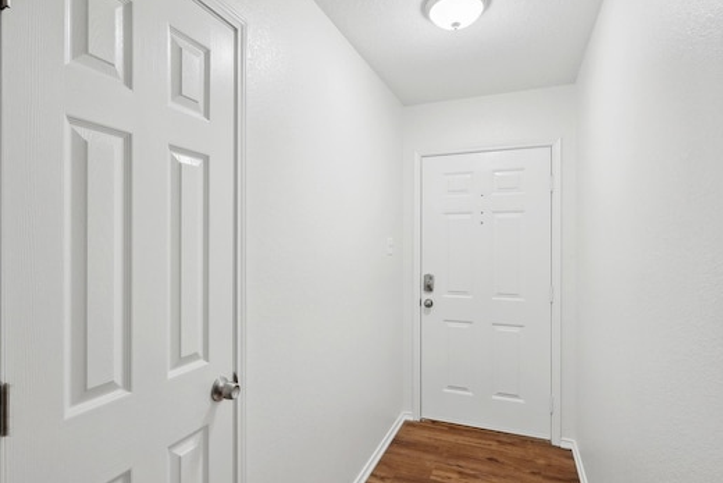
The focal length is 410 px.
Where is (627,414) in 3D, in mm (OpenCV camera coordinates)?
(900, 583, 1383)

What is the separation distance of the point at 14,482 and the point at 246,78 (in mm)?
1150

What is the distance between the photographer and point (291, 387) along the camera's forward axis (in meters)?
1.57

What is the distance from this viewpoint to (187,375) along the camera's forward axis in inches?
43.1

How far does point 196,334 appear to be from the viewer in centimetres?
113

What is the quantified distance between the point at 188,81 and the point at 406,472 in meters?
2.29

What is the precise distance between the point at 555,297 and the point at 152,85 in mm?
2594

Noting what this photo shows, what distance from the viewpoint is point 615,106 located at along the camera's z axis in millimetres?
1562

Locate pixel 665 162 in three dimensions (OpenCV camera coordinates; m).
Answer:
(0.77, -0.20, 1.04)

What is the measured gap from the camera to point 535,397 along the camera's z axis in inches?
109

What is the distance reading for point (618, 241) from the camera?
4.99 feet

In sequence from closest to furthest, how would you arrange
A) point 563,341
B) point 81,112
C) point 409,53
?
point 81,112 < point 409,53 < point 563,341

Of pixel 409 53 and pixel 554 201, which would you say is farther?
pixel 554 201

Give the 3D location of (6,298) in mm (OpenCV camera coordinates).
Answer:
(-616, 99, 704)

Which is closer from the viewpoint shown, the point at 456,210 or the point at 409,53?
the point at 409,53

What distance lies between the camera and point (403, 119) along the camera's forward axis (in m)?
3.09

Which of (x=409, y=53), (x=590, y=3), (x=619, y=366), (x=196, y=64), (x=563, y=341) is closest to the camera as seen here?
(x=196, y=64)

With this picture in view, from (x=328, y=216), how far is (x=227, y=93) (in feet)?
2.60

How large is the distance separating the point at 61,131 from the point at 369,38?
1.68 meters

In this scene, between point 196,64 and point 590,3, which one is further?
point 590,3

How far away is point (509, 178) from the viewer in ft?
9.25

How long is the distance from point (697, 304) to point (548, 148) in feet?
6.89

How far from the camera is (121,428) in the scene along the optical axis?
0.92 metres
